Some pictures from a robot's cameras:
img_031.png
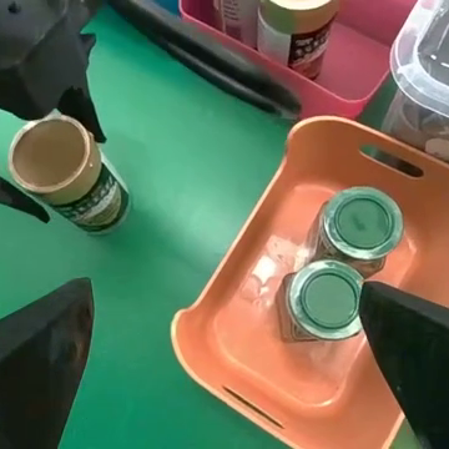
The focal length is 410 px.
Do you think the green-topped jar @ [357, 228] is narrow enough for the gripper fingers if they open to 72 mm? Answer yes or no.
yes

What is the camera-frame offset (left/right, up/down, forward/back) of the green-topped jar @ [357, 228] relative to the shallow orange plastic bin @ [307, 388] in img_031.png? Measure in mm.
7 to the right; 121 up; 74 back

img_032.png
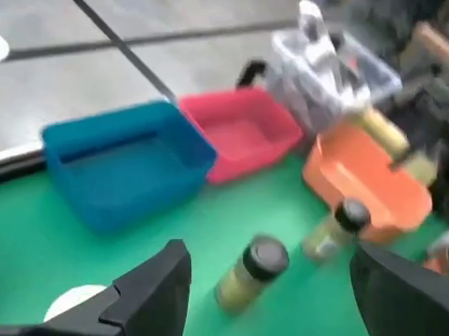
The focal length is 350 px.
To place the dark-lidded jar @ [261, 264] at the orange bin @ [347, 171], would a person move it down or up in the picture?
up

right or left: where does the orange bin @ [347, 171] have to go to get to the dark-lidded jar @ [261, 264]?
left

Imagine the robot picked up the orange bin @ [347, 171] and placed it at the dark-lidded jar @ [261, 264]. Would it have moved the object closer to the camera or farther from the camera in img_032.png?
closer

